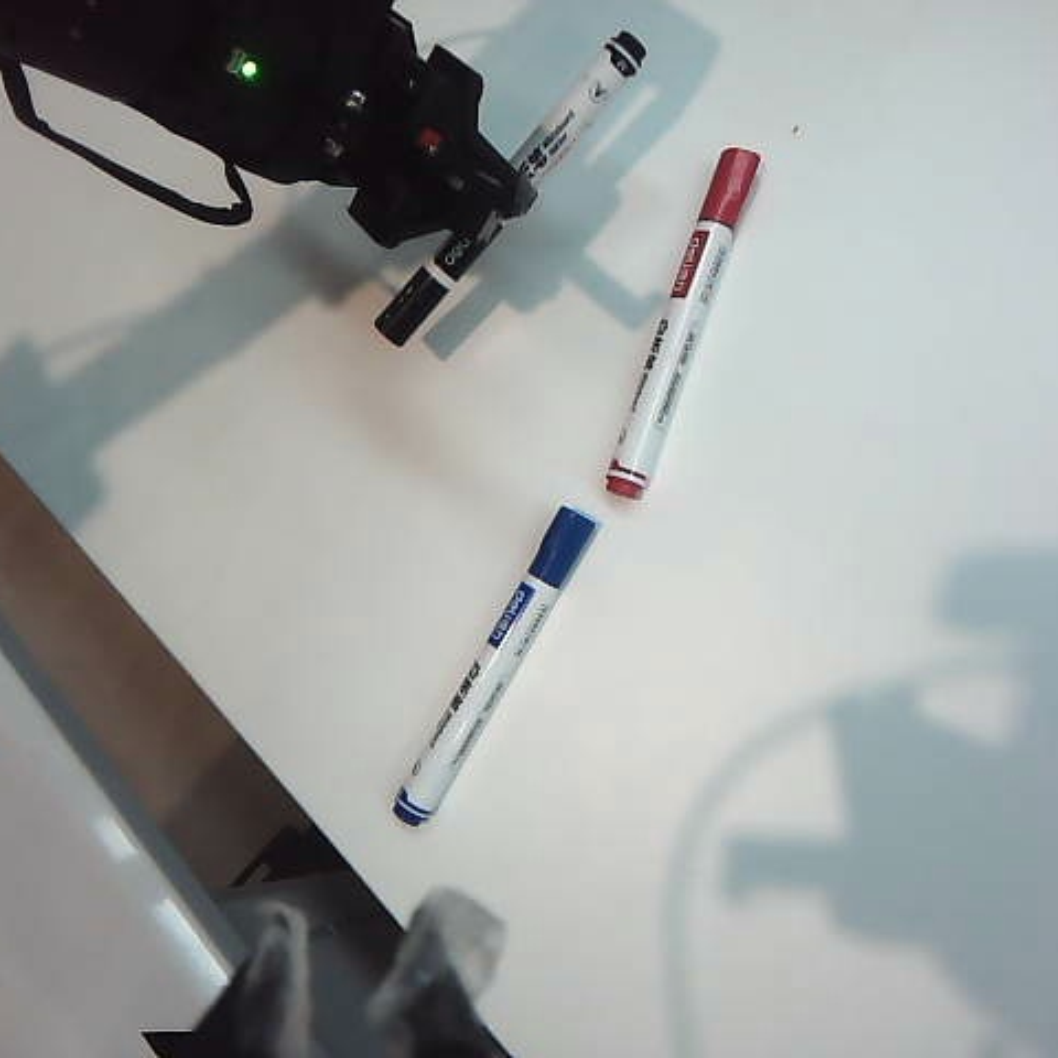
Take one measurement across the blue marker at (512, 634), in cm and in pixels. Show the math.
Physical span: about 14.4 cm
Edge pixels: (406, 823), (581, 514)
Span in the image = sqrt((581 - 406)^2 + (823 - 514)^2) = 355 px
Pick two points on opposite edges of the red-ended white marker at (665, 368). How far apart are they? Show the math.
Physical span: about 14.4 cm
Edge pixels: (623, 494), (741, 147)
Span in the image = sqrt((741 - 623)^2 + (494 - 147)^2) = 367 px
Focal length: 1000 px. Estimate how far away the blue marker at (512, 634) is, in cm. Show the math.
Depth = focal length * physical span / span in the image = 1000 * 14.4 / 355 = 40.6 cm
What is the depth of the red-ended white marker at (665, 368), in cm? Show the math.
Depth = focal length * physical span / span in the image = 1000 * 14.4 / 367 = 39.2 cm
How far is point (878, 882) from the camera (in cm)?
35.5
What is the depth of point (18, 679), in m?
0.511
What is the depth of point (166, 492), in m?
0.486
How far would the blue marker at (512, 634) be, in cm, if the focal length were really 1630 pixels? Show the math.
Depth = focal length * physical span / span in the image = 1630 * 14.4 / 355 = 66.1 cm
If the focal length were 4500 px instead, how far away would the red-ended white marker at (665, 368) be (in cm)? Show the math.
Depth = focal length * physical span / span in the image = 4500 * 14.4 / 367 = 176.6 cm
